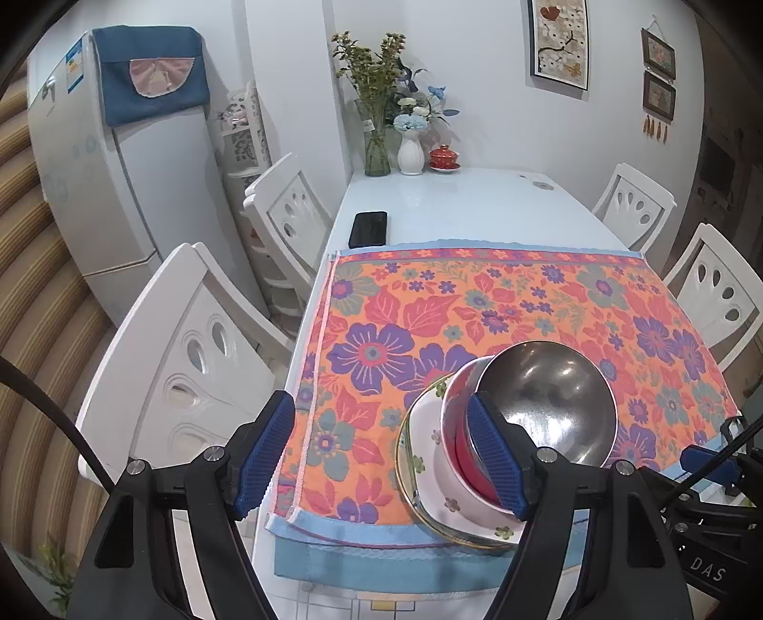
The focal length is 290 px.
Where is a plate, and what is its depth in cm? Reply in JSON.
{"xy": [433, 491], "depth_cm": 21.0}
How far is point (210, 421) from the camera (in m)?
0.32
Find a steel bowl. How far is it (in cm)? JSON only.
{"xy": [544, 386], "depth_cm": 20.8}
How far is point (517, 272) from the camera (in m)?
0.48
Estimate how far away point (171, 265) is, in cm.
31.6
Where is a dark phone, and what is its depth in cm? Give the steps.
Pixel: (369, 227)
Edges: (351, 229), (386, 229)
Apparent size = 386 - 351 = 35 px
Actual size ≈ 7.9 cm
Depth = focal length × actual size / apparent size = 290 × 7.9 / 35 = 65.5 cm
